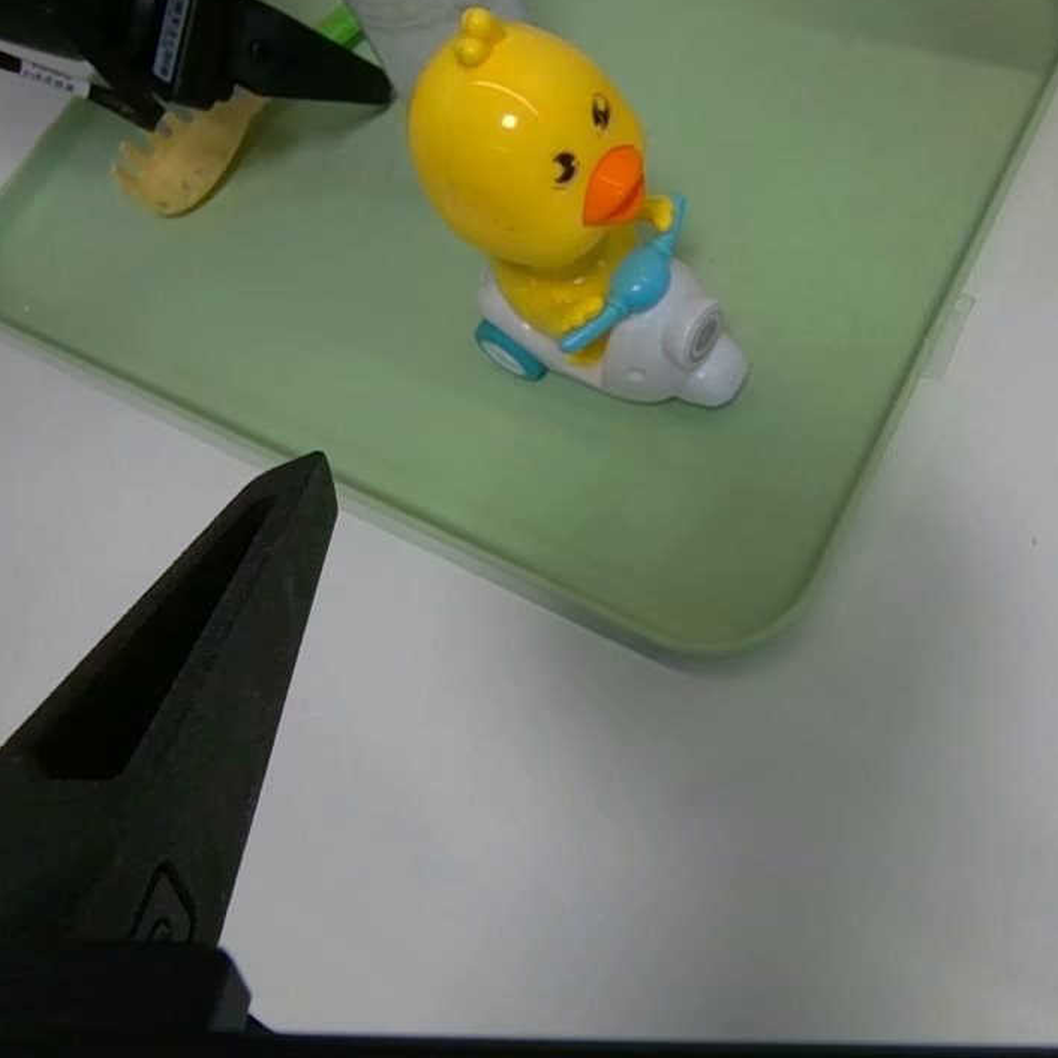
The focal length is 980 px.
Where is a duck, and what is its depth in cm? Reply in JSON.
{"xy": [526, 131], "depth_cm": 21.7}
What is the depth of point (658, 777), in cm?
26.9
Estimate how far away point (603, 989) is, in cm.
25.3
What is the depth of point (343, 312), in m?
0.35
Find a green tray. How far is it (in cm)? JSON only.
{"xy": [839, 96], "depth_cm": 33.3}
